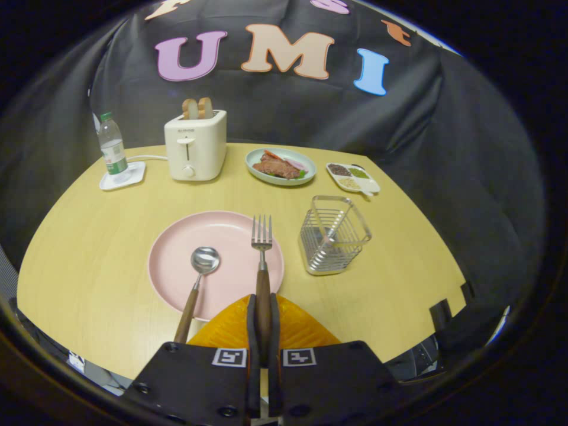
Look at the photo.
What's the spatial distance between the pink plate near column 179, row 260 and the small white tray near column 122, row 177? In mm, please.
341

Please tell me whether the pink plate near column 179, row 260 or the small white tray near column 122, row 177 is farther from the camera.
small white tray

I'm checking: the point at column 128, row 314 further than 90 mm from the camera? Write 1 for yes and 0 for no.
1

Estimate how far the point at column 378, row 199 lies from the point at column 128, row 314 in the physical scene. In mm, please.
657

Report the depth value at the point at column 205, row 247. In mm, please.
279

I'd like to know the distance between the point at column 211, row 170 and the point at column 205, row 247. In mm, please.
224

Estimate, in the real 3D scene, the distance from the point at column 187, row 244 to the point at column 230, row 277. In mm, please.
97

